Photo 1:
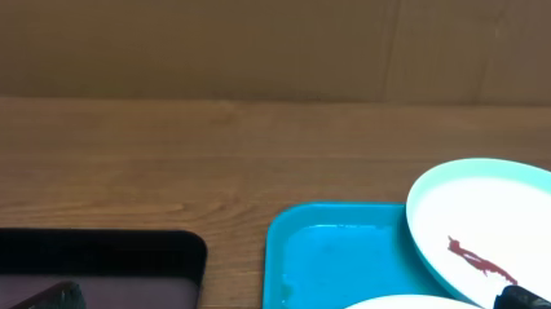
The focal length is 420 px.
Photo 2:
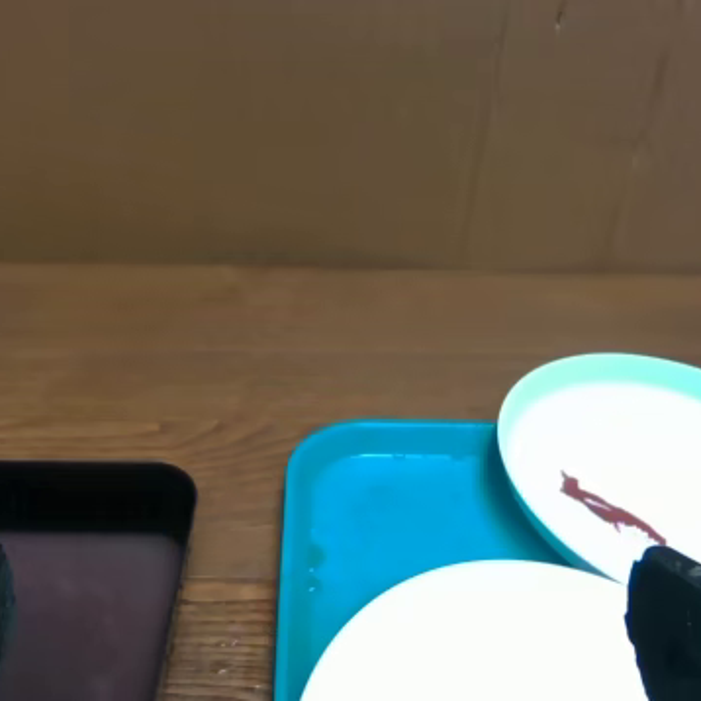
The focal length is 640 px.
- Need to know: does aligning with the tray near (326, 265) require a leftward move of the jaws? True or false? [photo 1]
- False.
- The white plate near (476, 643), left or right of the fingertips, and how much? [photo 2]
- Estimate: 0.066 meters to the right.
